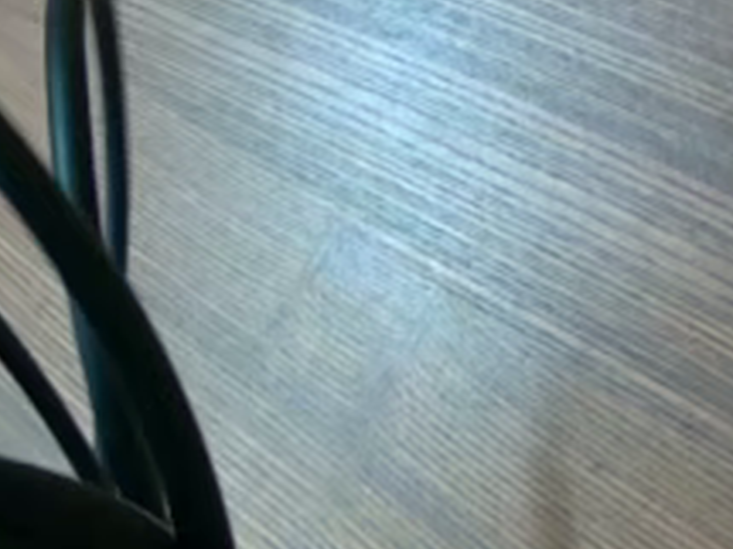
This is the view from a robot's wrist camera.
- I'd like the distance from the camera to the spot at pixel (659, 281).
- Roughly 256 millimetres from the viewpoint.
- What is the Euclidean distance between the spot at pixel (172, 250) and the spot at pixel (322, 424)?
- roughly 72 millimetres
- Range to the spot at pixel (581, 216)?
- 267 millimetres.
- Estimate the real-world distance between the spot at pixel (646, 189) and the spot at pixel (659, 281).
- It's about 22 millimetres.
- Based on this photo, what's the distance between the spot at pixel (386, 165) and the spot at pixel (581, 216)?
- I get 54 millimetres.
